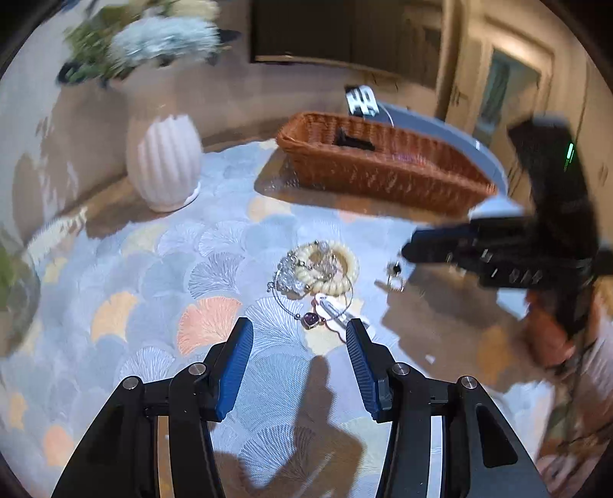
depth of the wicker basket seen at (387,180)
A rough figure will do.
0.25 m
Let me check the distance from the white ribbed vase seen at (165,161) to the wicker basket seen at (387,180). A rough figure will do.
0.24 m
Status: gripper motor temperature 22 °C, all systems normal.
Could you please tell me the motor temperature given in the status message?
22 °C
Quick one: depth of the white ribbed vase seen at (165,161)? A rough figure will do.
0.19 m
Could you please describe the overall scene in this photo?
A tabletop with a colorful scalloped pattern holds a small group of jewelry, a white ribbed vase of flowers and a brown woven basket. Two dark gripper fingers reach in from the bottom, and another black device is held by a hand on the right. A dark screen and a doorway are visible in the background.
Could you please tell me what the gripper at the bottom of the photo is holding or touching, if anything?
The gripper appears to be open and holding nothing.
